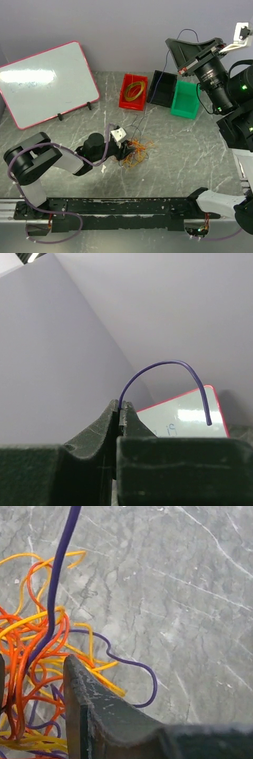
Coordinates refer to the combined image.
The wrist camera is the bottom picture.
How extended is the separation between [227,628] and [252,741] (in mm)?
254

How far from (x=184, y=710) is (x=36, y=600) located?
12.6 centimetres

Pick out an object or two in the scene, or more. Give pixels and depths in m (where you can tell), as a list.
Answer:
- purple cable (69, 526)
- bench (223, 549): 0.325 m
- cables (29, 632)

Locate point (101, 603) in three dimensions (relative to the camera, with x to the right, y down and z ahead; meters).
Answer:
(-0.020, -0.022, 0.257)

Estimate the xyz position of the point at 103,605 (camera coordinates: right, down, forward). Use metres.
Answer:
(-0.018, -0.021, 0.257)

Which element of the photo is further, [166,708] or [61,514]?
[61,514]

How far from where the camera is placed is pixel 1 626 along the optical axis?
222mm

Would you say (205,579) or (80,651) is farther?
(205,579)

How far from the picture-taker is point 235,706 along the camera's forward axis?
252mm

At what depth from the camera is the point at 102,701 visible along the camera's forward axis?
0.09 meters

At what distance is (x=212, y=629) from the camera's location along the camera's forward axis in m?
0.28

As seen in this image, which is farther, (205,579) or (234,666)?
(205,579)

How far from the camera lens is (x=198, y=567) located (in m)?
0.30

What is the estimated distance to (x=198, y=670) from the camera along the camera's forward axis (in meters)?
0.26

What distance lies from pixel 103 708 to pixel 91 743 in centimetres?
2.6

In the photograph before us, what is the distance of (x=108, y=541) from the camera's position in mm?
290

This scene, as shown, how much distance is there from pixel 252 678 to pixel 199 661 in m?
0.04

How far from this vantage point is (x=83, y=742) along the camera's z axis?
77 millimetres
